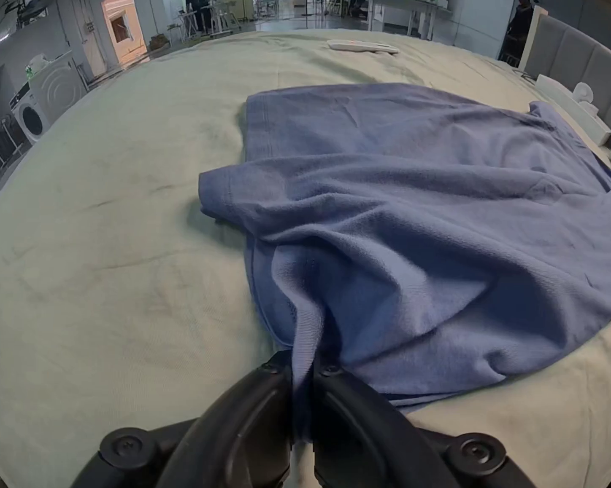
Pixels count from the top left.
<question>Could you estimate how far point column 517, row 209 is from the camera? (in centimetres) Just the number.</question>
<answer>12.7</answer>
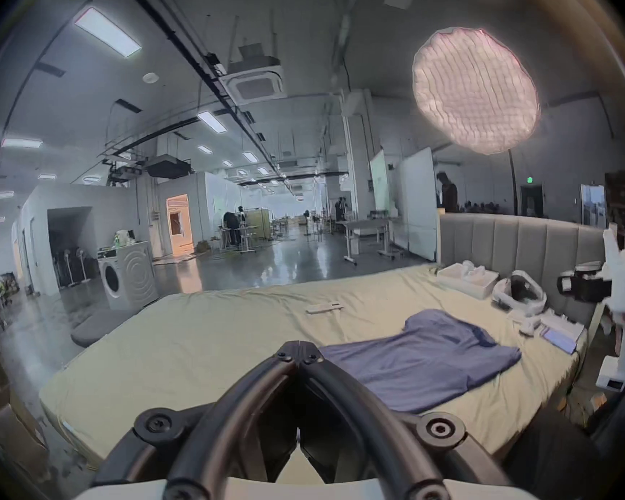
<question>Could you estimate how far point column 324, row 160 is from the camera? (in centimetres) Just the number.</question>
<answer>729.4</answer>
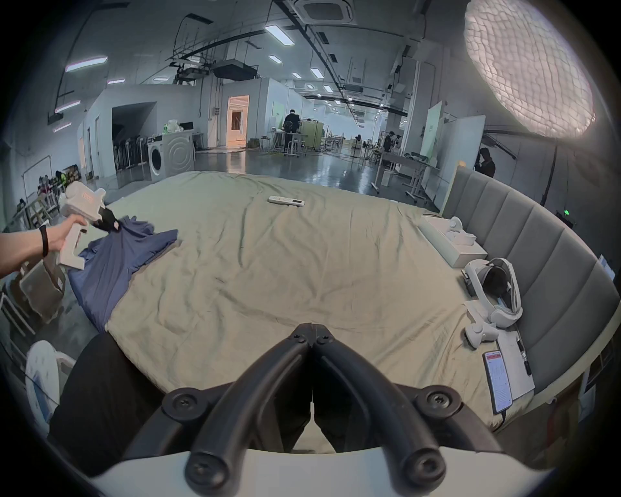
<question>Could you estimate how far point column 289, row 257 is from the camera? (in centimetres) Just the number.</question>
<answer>47.9</answer>
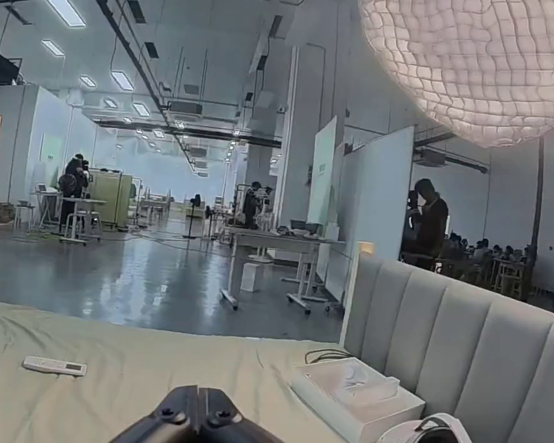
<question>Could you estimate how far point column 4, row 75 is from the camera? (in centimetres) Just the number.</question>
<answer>548.6</answer>
